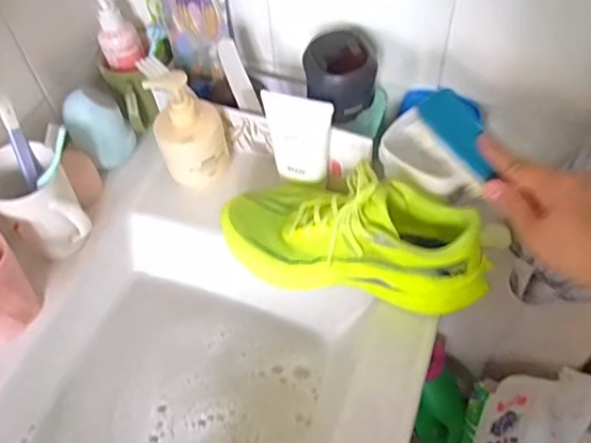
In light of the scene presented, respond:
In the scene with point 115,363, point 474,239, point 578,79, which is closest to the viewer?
point 474,239

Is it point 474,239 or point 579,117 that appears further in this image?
point 579,117

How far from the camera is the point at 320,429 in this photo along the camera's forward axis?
1.946 feet

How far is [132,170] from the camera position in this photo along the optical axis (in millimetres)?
718

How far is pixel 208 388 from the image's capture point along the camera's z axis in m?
0.625

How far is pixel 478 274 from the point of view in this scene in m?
0.534

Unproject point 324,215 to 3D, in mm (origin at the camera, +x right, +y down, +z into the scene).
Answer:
(29, -6, 556)

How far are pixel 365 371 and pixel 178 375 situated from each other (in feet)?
0.697

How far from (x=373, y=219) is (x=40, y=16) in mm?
464

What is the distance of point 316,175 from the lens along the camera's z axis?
0.624m

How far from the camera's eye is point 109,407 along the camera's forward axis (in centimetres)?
61.8

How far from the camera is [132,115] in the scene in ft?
2.311

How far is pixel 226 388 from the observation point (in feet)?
2.052

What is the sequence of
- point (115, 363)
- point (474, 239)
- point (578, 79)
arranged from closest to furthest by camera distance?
1. point (474, 239)
2. point (578, 79)
3. point (115, 363)

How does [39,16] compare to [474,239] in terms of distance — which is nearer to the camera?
[474,239]

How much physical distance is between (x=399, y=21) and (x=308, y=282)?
0.295 m

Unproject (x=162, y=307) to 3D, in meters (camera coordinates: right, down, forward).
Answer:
(-0.161, 0.104, 0.688)

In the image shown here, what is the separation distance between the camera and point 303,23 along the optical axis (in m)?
0.647

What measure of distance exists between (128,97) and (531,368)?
0.846m

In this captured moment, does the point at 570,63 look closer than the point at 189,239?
Yes

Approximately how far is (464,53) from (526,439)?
0.839 m

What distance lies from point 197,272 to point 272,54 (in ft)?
0.932

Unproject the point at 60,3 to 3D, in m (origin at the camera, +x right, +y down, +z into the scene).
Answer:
(-0.279, -0.260, 0.682)
